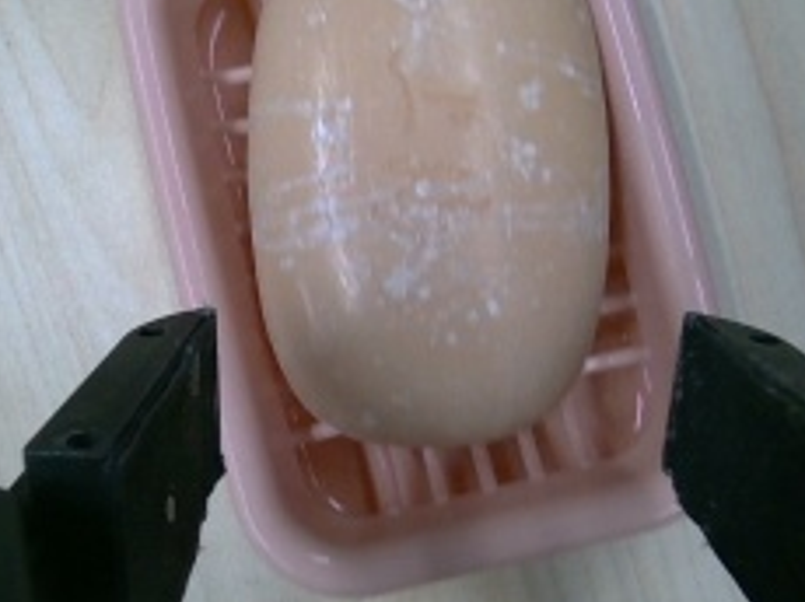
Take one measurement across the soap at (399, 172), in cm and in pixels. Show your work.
Actual span ~ 5.4 cm
Edges: (250, 197), (605, 138)
Span in pixels = sqrt((605 - 250)**2 + (197 - 138)**2) = 360 px
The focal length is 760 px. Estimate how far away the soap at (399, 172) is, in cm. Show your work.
Depth = focal length * actual span / span in pixels = 760 * 5.4 / 360 = 11.4 cm
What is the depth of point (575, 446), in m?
0.131
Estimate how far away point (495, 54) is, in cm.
10.8
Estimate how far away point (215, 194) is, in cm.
12.5
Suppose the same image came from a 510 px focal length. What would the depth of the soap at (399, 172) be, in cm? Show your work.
Depth = focal length * actual span / span in pixels = 510 * 5.4 / 360 = 7.7 cm
